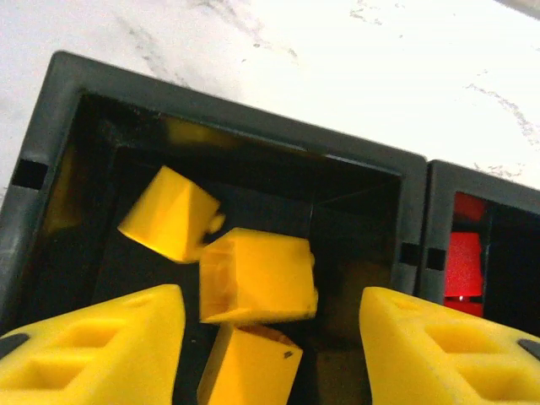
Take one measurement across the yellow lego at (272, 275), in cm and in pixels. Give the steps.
Physical size ≈ 5.0 cm
Endpoints: (200, 275), (312, 275)
Size in the image = 312 - 200 = 112 px
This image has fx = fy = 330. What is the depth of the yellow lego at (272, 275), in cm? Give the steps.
Depth = focal length · physical size / size in the image = 330 · 5.0 / 112 = 14.7 cm
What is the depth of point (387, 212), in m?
0.114
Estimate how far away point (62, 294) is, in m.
0.110
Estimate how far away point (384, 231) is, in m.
0.114
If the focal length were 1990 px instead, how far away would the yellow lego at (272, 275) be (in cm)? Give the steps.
Depth = focal length · physical size / size in the image = 1990 · 5.0 / 112 = 88.8 cm
